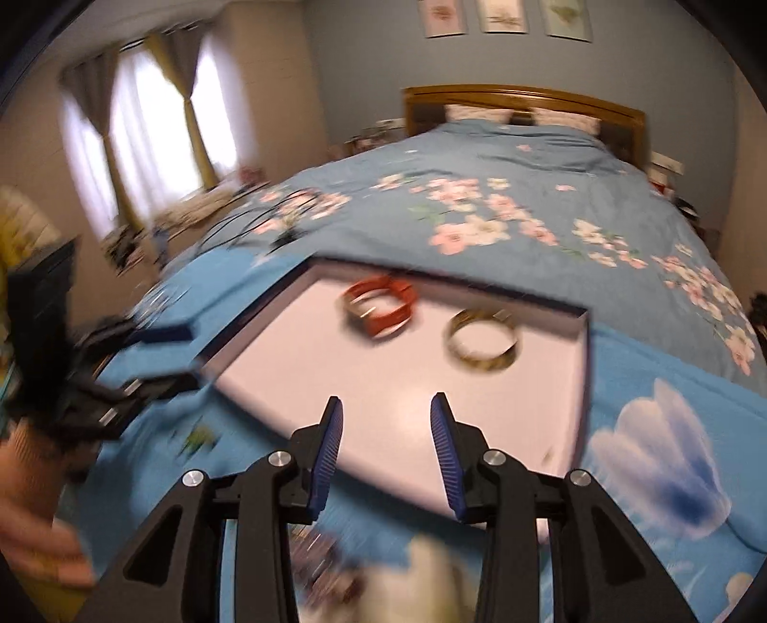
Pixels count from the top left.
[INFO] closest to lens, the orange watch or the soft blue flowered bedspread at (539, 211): The orange watch
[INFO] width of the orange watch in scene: 6.7 cm
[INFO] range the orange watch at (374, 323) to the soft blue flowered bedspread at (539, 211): 64.0 cm
